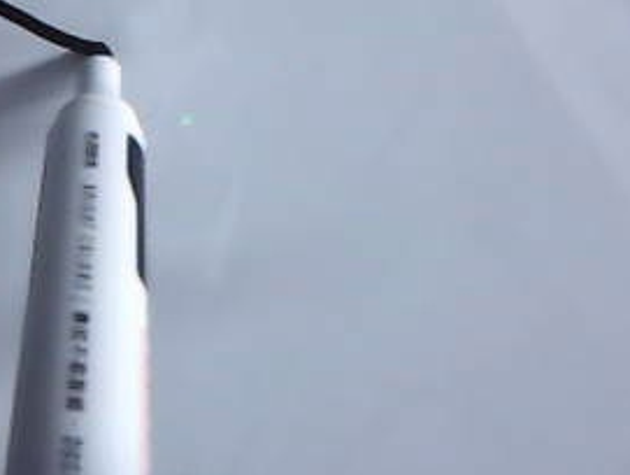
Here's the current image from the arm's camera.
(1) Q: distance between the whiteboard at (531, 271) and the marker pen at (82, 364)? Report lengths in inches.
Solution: 4.4 inches
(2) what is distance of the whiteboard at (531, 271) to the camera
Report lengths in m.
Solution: 0.209 metres
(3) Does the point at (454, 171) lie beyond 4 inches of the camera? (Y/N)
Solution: Y
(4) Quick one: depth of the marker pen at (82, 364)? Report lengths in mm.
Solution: 118 millimetres
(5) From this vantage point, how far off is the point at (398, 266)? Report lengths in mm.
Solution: 205 millimetres
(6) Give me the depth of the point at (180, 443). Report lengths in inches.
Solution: 8.9 inches
